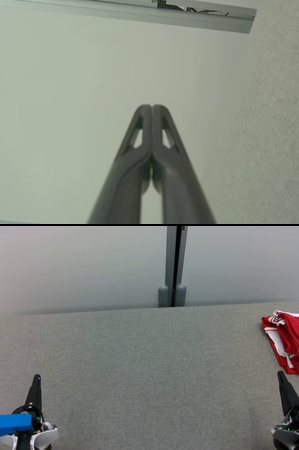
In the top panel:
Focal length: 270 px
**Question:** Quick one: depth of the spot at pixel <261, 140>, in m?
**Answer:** 0.301 meters

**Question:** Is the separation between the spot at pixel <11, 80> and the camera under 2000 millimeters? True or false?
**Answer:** true

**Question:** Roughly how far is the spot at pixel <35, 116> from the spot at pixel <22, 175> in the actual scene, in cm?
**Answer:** 32.0 centimeters

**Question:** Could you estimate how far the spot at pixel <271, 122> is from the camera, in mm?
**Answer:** 281 millimeters

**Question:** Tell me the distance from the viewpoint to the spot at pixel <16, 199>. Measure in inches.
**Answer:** 45.5 inches

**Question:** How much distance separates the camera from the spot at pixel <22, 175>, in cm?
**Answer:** 106.3 centimeters

